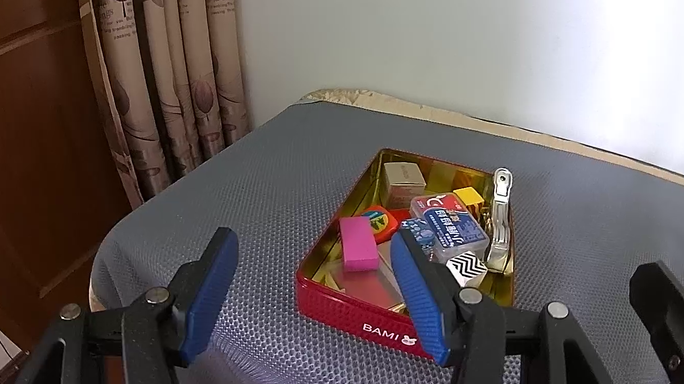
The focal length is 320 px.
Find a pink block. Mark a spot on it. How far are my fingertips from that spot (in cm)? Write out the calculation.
Where the fingertips would meet: pixel (312, 230), depth: about 13.1 cm
Pink block: pixel (359, 253), depth: about 26.5 cm
Ahead = object depth - fingertip depth = 26.5 - 13.1 = 13.4 cm
Right of the fingertips: about 4.2 cm
Down from the fingertips: about 5.8 cm
Distance = sqrt(ahead^2 + right^2 + down^2) = sqrt(13.4^2 + 4.2^2 + 5.8^2) = 15.2 cm
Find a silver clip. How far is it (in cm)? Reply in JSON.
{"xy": [502, 179], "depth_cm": 32.7}
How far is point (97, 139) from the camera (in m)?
0.691
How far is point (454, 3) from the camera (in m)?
0.570
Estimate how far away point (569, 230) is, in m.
0.308
